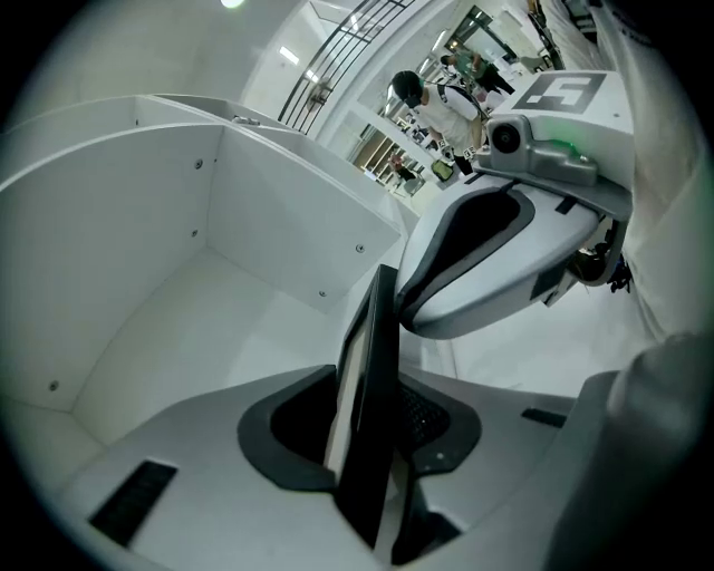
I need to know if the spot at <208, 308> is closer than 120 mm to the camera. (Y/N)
N
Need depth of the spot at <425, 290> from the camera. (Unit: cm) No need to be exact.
That's 7 cm.
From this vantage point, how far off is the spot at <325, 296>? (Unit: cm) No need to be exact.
The depth is 34 cm.
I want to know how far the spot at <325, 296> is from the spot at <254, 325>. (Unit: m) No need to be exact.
They're about 0.14 m apart.
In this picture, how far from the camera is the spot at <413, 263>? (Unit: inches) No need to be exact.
3 in or so.
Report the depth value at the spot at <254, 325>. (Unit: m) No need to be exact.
About 0.26 m.
